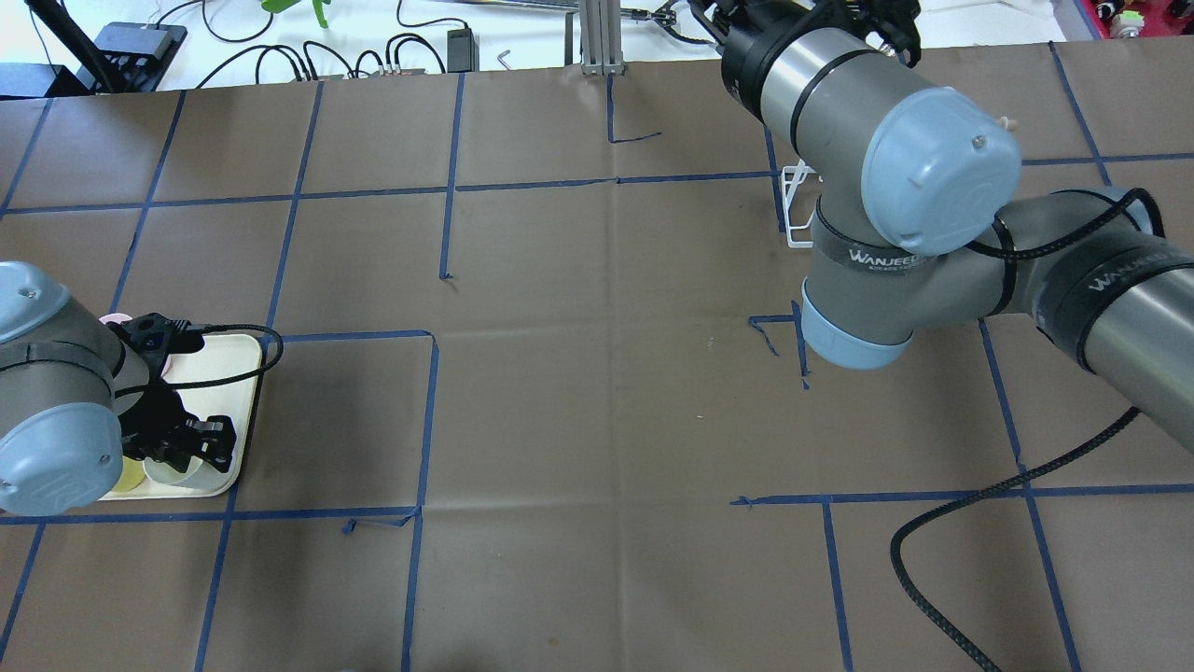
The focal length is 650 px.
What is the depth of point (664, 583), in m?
0.74
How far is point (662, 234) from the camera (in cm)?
94.1
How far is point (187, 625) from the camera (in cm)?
75.4
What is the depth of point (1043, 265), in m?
0.40
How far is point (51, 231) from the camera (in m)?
1.00
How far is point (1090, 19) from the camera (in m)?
1.14
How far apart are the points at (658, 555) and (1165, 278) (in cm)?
55.4
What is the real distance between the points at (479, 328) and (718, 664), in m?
0.51
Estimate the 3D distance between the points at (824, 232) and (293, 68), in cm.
111.7
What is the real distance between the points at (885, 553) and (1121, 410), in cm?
35.4
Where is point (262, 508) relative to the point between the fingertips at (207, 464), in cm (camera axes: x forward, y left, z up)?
4.2, -4.3, -6.2
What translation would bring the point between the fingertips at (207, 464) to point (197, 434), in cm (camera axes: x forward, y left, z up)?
-7.5, -3.4, 4.6
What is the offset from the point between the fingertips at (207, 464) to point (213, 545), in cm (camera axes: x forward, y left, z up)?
3.1, 1.2, -10.5
